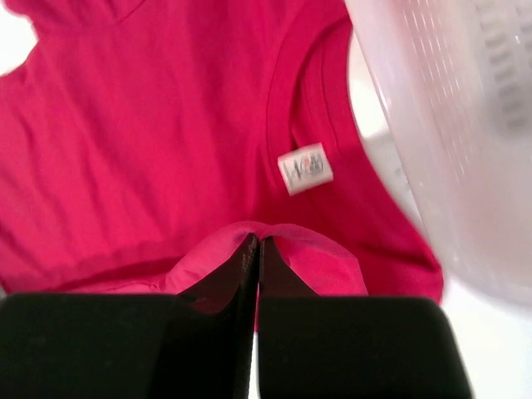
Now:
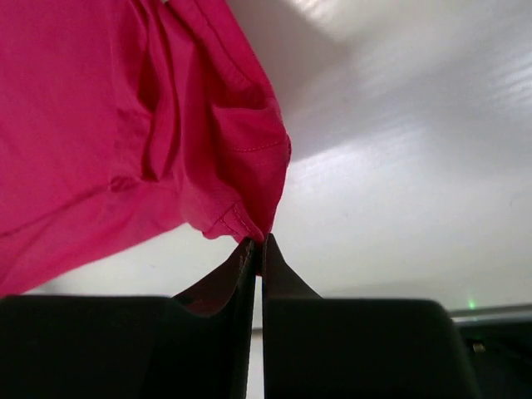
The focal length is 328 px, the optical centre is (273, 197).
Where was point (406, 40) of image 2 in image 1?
out of view
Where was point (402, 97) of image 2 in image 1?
out of view
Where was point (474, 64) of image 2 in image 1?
out of view
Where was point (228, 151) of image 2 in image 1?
out of view
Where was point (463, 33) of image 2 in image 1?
out of view
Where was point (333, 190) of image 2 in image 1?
out of view
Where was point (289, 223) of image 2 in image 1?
out of view
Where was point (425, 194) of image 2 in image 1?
out of view
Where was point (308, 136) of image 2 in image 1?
out of view
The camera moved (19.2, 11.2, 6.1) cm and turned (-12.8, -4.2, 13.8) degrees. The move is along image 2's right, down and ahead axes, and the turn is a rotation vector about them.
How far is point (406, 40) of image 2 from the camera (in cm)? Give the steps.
Same point in image 1: out of view, so can't triangulate
Depth ≈ 16.1 cm
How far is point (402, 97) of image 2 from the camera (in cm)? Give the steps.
Same point in image 1: out of view, so can't triangulate
Depth ≈ 17.8 cm
